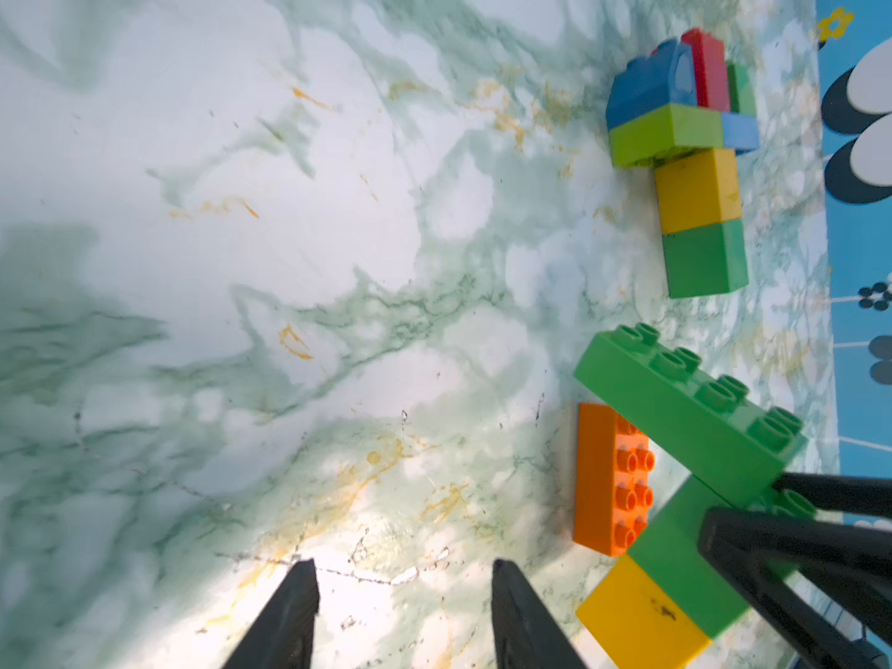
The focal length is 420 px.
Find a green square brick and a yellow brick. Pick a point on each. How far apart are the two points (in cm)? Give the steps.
Green square brick: at (675, 130), depth ≈ 20.3 cm
Yellow brick: at (638, 625), depth ≈ 14.6 cm
Offset in the image plane ≈ 19.8 cm
Depth offset = 20.3 - 14.6 = 5.7 cm
Total distance = √(offset in the image plane² + depth offset²) = √(19.8² + 5.7²) = 20.6 cm
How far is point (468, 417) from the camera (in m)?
0.166
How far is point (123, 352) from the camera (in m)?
0.103
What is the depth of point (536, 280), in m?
0.191
